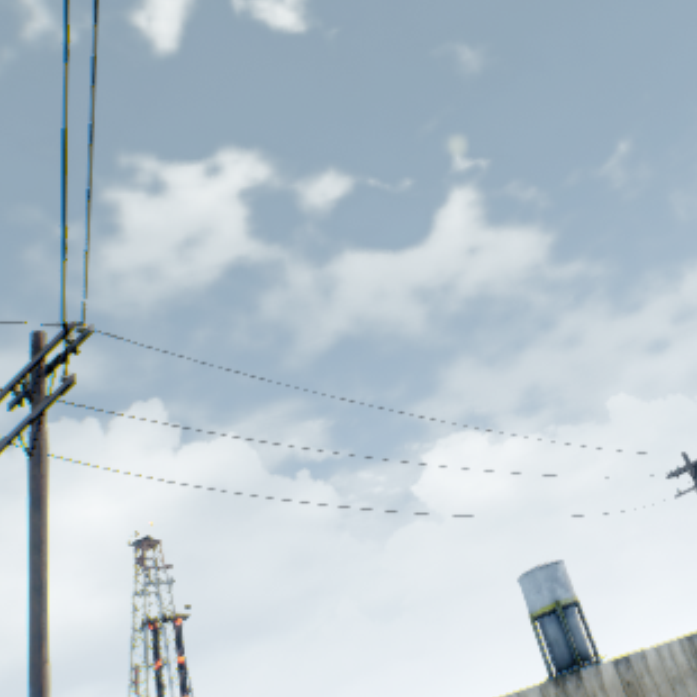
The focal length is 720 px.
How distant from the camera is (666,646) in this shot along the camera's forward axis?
2845cm

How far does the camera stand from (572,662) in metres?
55.8

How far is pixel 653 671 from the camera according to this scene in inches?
1056

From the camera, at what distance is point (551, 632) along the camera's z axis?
57.3 metres

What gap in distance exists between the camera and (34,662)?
31.7 ft

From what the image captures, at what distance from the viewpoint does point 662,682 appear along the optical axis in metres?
26.9
